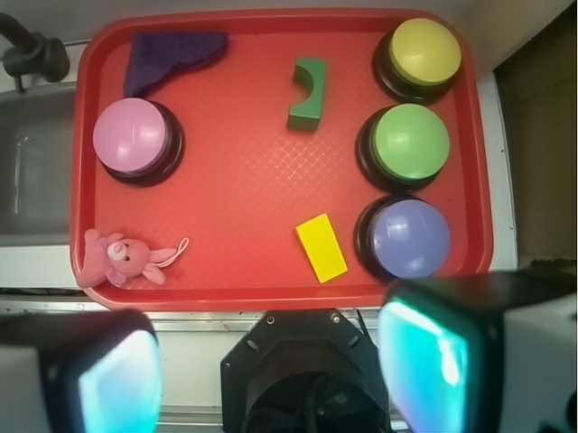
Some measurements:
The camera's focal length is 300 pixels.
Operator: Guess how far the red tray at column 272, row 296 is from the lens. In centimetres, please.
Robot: Approximately 28.4 centimeters
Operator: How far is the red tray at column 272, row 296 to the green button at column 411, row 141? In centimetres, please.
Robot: Approximately 19.3 centimeters
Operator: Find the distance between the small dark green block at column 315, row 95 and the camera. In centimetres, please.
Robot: Approximately 27.1 centimeters
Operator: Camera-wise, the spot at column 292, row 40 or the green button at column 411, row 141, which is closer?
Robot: The green button at column 411, row 141
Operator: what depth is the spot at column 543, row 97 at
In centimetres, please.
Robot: Approximately 26.6 centimeters
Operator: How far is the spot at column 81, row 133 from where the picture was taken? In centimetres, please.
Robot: Approximately 28.8 centimeters
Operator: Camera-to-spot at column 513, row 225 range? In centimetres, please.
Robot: Approximately 30.6 centimeters
